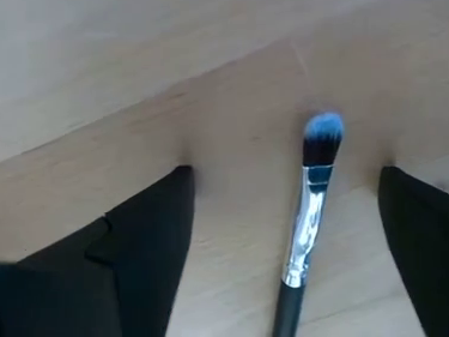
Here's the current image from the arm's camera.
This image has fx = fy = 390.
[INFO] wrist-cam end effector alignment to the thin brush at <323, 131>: 0.6 cm right and 2.0 cm up
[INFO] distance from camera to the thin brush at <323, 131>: 9.5 cm
